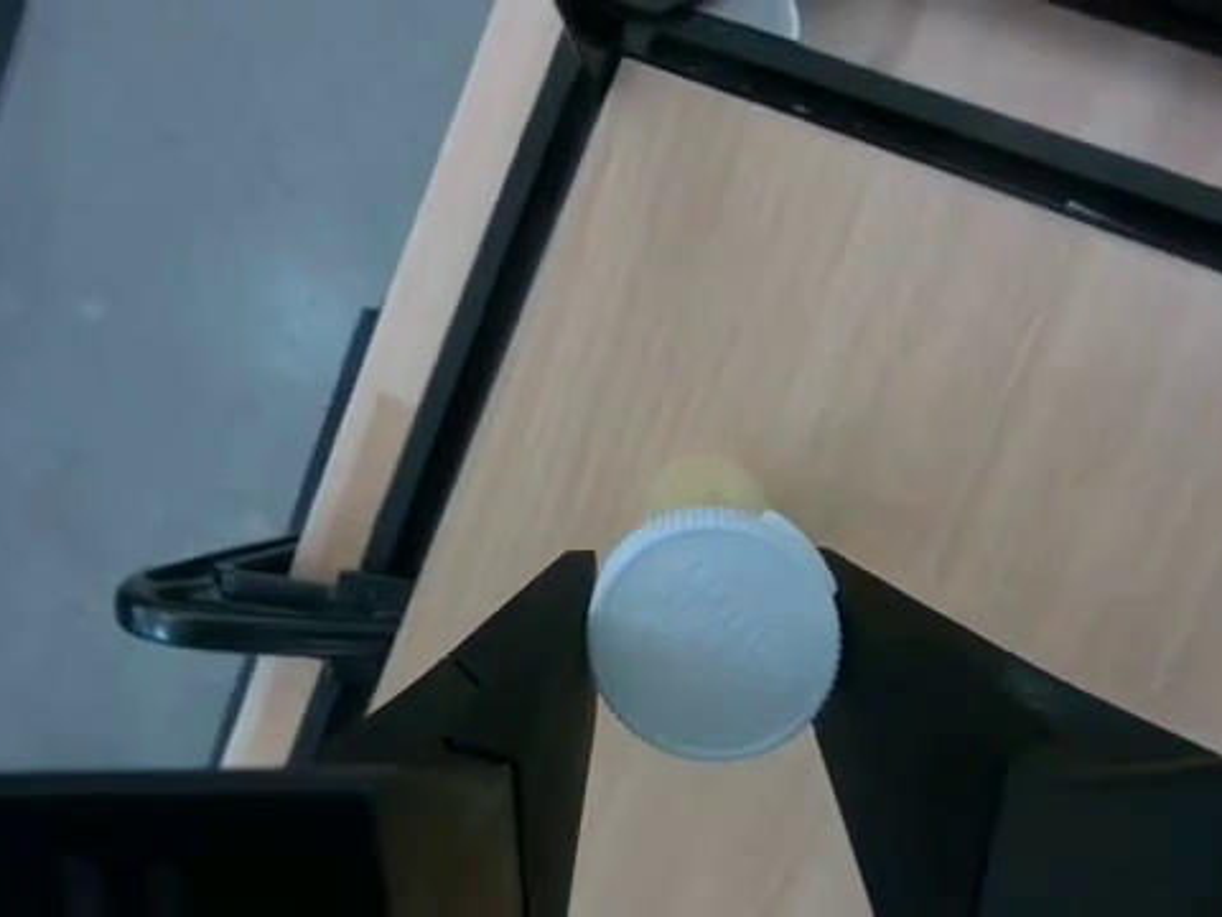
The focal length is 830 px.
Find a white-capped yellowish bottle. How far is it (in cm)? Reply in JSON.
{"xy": [711, 627], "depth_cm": 8.6}
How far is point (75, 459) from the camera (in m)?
1.184
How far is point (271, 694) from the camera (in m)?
0.208
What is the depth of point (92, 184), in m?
1.163
